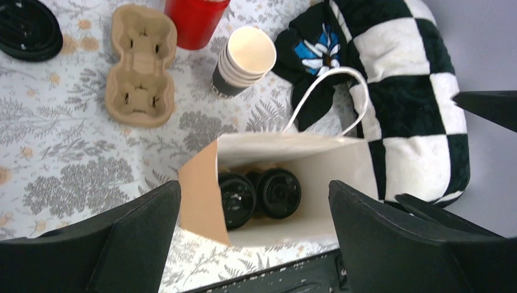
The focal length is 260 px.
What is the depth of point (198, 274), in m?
0.489
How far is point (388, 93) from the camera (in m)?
0.603
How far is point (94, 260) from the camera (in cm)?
7.0
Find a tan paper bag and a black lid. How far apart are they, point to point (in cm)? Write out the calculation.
Tan paper bag: pixel (324, 159), depth ≈ 43.5 cm
Black lid: pixel (238, 190), depth ≈ 40.0 cm
Difference in the image plane ≈ 14.7 cm
Depth difference = 43.5 - 40.0 = 3.5 cm
Total distance = √(difference in the image plane² + depth difference²) = √(14.7² + 3.5²) = 15.1 cm
